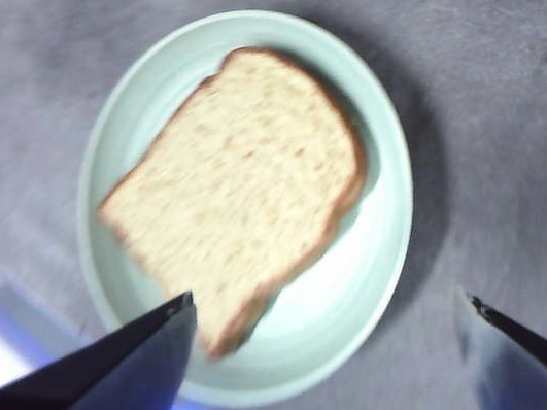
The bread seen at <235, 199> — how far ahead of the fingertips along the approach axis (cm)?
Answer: roughly 11.5 cm
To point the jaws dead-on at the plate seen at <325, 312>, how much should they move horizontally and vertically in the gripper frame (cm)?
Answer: 0.1 cm to the left; 6.0 cm down
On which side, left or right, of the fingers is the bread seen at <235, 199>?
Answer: left
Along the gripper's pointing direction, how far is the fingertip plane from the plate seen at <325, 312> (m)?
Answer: roughly 0.087 m
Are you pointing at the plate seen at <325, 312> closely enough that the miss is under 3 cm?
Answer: no
